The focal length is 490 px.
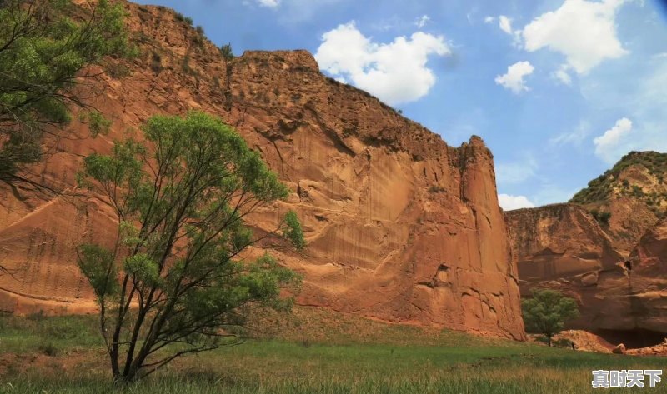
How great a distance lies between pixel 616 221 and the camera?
73.6 meters

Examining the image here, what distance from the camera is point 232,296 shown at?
13.3 metres

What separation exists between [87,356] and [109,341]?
38.4 inches

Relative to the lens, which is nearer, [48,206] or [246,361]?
[246,361]

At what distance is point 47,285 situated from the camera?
24844mm

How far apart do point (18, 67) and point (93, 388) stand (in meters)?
6.80

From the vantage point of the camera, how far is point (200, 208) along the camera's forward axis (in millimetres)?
16031

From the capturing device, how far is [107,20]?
11.9m

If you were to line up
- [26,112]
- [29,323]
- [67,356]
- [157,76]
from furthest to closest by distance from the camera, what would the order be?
[157,76]
[29,323]
[67,356]
[26,112]

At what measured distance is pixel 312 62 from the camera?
4466 centimetres

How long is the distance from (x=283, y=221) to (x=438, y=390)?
7.04m

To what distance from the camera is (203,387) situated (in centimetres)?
1065

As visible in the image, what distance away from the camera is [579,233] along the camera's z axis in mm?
70438

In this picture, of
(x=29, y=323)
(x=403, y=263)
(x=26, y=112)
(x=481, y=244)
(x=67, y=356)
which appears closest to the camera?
(x=26, y=112)

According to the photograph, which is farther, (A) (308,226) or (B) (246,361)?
(A) (308,226)

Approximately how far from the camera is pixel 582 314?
6588 cm

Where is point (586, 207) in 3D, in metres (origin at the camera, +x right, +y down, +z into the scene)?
(40.81, 1.75, 78.94)

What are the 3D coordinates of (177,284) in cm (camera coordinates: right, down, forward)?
(-437, 245, 1367)

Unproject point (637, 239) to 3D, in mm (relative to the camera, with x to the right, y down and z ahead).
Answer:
(44085, 6168, 71000)

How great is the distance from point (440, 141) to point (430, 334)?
72.4 feet

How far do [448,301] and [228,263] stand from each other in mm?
33549

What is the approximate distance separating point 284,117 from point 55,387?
107 feet
